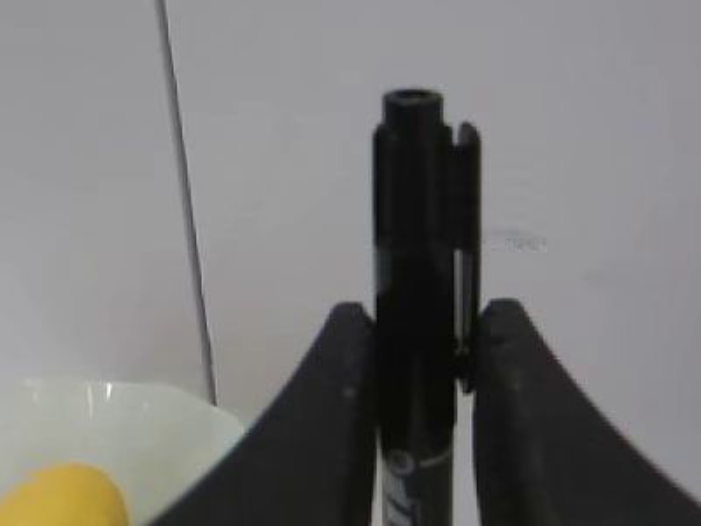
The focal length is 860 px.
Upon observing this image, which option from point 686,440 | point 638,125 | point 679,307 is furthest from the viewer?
point 686,440

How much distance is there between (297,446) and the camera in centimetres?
8.6

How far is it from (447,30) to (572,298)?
0.307 feet

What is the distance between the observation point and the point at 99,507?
13.64 inches

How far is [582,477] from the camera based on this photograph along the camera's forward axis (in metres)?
0.078

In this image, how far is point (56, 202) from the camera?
1.287 ft

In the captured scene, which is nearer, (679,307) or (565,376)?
(565,376)

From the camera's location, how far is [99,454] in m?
0.403

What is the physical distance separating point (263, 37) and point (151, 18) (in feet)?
0.163

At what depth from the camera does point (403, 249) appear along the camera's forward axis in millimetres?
104

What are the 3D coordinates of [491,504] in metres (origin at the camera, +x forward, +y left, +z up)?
(0.107, -0.017, -0.029)

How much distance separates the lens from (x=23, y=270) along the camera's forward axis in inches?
16.94

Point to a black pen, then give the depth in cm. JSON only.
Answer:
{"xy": [412, 383], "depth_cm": 11.1}

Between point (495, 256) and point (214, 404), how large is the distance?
17.8 centimetres

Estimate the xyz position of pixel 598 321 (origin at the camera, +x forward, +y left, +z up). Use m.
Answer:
(0.271, -0.079, -0.019)

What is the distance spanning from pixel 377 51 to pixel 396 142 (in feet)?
0.575

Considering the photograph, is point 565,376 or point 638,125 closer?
point 565,376

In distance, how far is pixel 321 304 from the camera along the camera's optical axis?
1.104 feet
